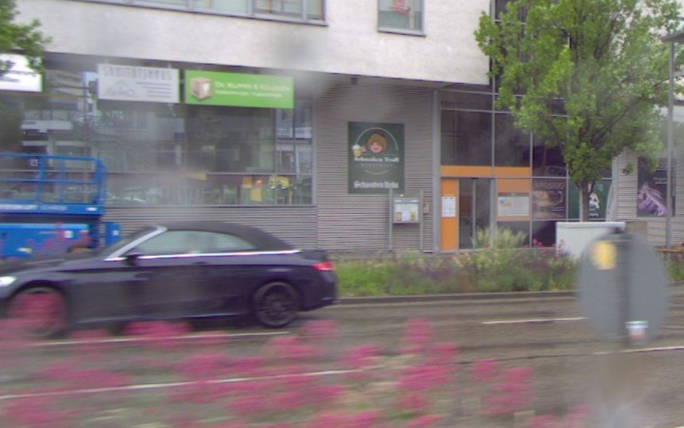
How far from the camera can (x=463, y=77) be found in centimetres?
2558

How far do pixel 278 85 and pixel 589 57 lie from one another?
30.6ft

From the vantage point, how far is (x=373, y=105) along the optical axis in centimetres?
2609

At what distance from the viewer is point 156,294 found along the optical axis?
34.5 feet

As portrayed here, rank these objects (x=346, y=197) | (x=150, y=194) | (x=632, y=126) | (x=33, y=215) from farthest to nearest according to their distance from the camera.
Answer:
(x=346, y=197) > (x=150, y=194) > (x=632, y=126) > (x=33, y=215)

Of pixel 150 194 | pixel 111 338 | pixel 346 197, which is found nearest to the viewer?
pixel 111 338

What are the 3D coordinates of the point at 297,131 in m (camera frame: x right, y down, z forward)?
(-1.34, -2.53, 25.31)

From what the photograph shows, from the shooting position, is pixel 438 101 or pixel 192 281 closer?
pixel 192 281

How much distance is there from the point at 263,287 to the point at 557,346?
433 centimetres

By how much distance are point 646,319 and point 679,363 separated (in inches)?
161

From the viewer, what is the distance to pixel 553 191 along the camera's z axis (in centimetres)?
2829

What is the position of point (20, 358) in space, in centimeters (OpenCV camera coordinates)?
(-306, 135, 822)

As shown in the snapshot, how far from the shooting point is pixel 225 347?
28.6ft

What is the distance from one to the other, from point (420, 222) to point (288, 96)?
6345 mm

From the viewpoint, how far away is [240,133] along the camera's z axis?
24978 millimetres

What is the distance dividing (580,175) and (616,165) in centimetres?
705

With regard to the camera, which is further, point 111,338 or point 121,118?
point 121,118

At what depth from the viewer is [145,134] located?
24086 mm

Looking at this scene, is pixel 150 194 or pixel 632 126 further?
pixel 150 194

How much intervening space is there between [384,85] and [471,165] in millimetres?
4095

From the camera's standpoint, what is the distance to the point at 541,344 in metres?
8.71

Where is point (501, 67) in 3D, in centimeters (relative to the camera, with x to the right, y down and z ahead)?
(475, -420, 2264)

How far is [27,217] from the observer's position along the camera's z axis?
18.0 meters
